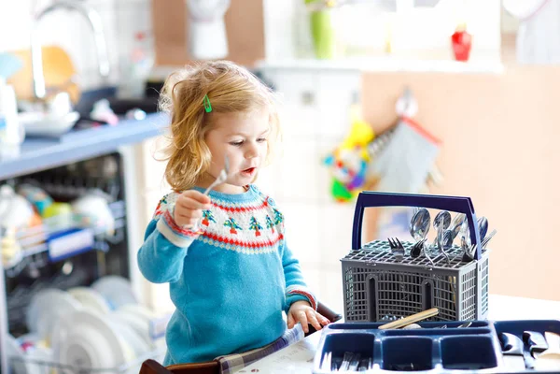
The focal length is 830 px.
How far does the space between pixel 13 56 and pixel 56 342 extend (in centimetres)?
100

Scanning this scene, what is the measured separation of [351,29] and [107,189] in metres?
1.22

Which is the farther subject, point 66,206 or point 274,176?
point 274,176

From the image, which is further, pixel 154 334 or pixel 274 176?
pixel 274 176

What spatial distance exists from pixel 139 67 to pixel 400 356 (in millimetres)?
2455

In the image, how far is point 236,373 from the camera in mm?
1262

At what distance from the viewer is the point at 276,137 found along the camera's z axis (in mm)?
1625

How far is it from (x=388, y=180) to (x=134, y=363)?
121cm

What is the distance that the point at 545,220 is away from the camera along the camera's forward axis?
2941mm

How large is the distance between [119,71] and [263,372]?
95.1 inches

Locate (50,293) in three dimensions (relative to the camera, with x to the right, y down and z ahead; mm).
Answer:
(-752, 348, 2725)

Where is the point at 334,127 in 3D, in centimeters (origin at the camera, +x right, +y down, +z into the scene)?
(22, -24, 336)

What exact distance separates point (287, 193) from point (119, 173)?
2.76ft

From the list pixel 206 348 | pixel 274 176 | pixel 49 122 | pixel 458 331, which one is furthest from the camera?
pixel 274 176

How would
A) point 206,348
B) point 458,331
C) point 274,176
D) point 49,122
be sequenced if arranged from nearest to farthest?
point 458,331 < point 206,348 < point 49,122 < point 274,176

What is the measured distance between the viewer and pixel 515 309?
148 centimetres

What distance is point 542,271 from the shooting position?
2967mm

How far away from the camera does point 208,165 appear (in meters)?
1.45

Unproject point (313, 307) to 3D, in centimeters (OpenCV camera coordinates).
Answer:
(6, 22, 150)

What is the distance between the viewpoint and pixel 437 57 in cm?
327

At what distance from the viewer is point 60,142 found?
8.30 feet

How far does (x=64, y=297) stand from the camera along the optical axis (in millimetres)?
2680

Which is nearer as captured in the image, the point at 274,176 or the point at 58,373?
the point at 58,373
